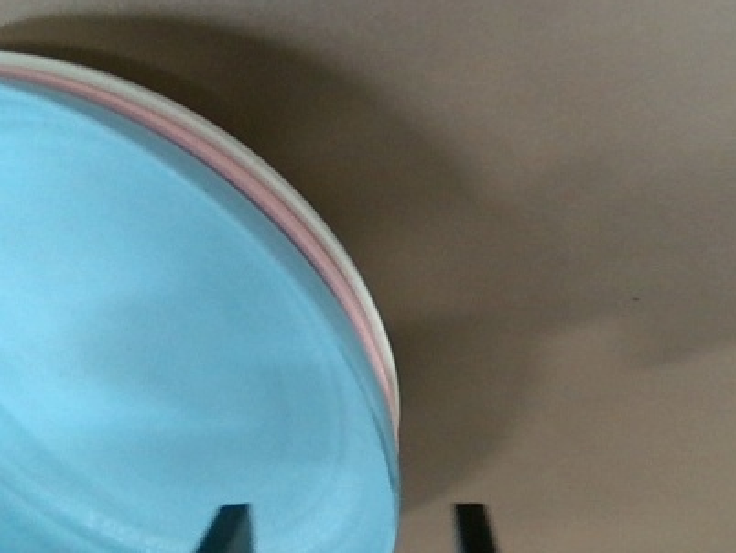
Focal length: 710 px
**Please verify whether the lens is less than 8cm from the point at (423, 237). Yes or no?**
No

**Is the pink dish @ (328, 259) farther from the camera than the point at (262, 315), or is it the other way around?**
The more distant is the point at (262, 315).

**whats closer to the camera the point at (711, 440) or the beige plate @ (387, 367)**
The beige plate @ (387, 367) is the nearer one.

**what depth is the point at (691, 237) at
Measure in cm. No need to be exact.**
18cm from the camera.

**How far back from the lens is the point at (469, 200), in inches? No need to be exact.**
I'd say 7in.

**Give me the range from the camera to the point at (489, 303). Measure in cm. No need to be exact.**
The camera is 20cm from the point at (489, 303).

